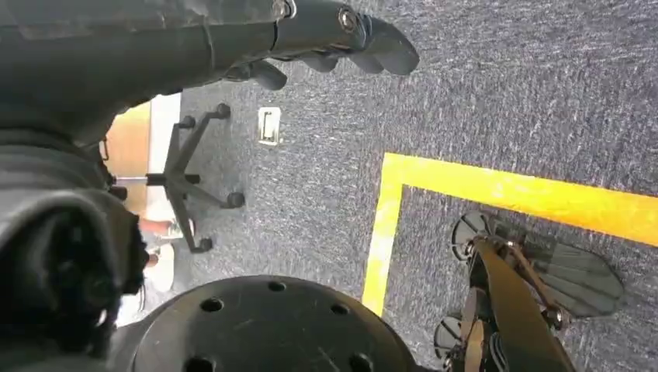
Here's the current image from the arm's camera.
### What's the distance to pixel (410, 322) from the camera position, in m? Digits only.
0.586

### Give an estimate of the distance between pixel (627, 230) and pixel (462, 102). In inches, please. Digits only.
10.6

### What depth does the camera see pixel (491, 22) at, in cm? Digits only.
48.9

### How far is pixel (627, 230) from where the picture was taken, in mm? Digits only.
392

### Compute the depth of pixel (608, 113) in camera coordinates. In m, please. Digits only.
0.402

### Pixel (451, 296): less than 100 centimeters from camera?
Yes

